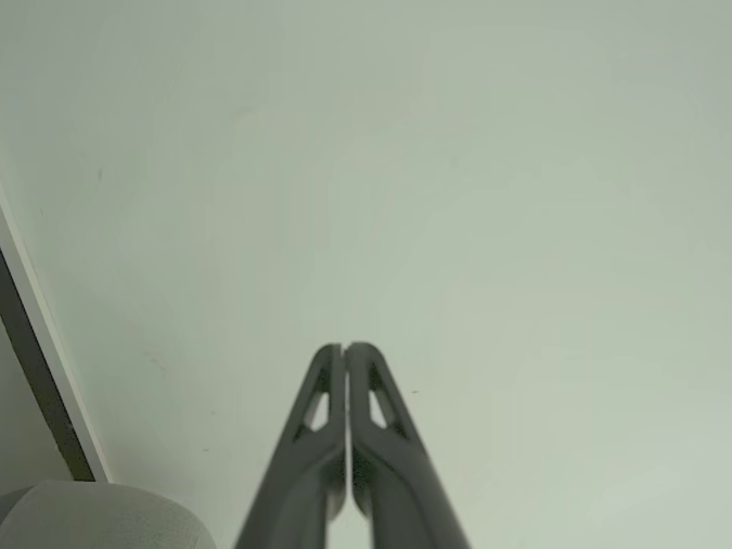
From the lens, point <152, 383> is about 79 cm away.
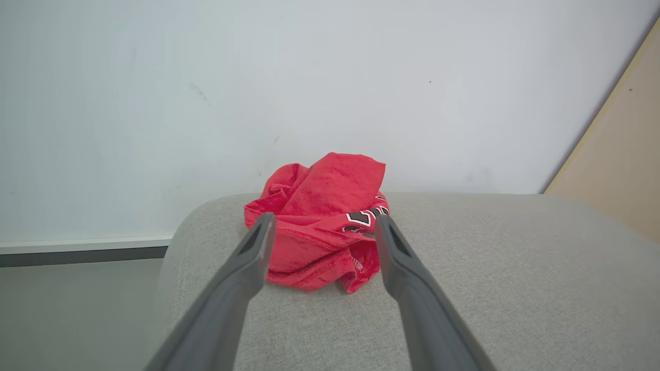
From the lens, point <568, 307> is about 26 cm away.
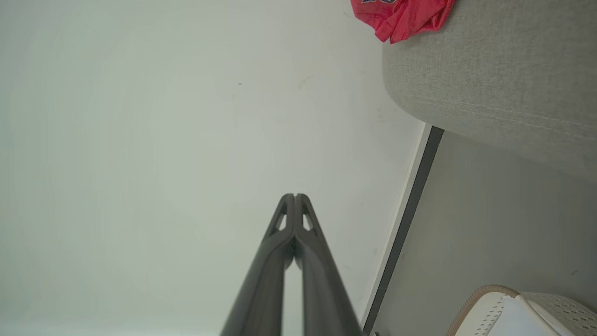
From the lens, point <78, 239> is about 74 cm away.
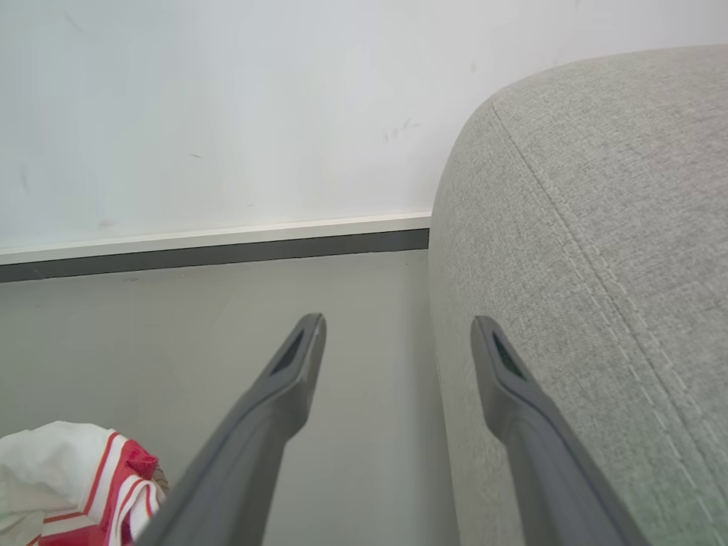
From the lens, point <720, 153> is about 12 cm away.
